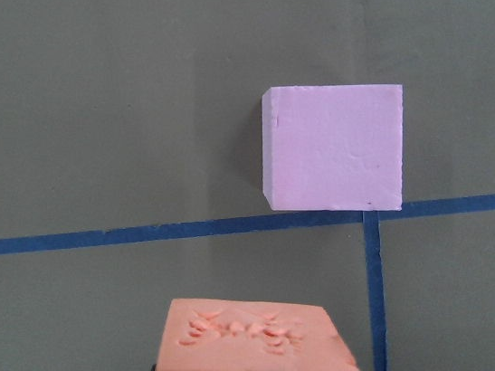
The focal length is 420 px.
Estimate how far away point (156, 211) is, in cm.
25.8
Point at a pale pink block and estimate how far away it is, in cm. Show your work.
Location: (332, 137)
Opposite edges: (332, 86), (332, 209)
Size in the image = 209 - 86 = 123 px
Actual size ≈ 5.8 cm
Depth = focal length · actual size / size in the image = 420 · 5.8 / 123 = 19.8 cm
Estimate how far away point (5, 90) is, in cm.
25.4
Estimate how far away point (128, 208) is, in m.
0.258
